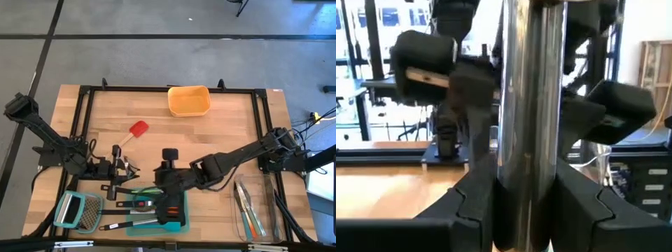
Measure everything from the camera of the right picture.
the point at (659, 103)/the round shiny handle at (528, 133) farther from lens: The point at (659, 103).
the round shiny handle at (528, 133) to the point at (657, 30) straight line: 3678 mm.
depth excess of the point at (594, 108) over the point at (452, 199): 132 mm.
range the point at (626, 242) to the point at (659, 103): 3802 mm.
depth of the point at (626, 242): 51 mm.
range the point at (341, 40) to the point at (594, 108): 3716 mm.
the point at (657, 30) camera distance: 3138 mm.
